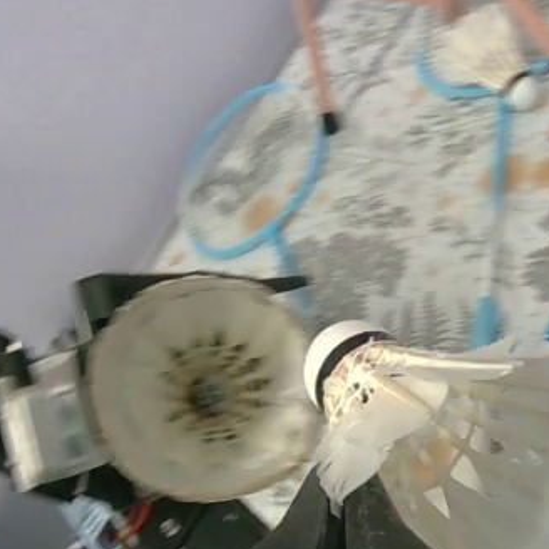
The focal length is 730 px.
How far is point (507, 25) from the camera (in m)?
0.566
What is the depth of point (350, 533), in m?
0.101
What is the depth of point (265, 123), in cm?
80.7
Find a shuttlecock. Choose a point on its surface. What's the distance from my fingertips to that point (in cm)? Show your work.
Where the fingertips would meet: pixel (346, 469), depth ≈ 14.9 cm
Shuttlecock: pixel (208, 417), depth ≈ 22.1 cm
Forward = object depth − fingertip depth = 22.1 − 14.9 = 7.2 cm
Right of the fingertips ≈ -4.2 cm
Down from the fingertips ≈ -0.7 cm
Distance = √(forward² + right² + down²) = √(7.2² + (-4.2)² + (-0.7)²) = 8.4 cm
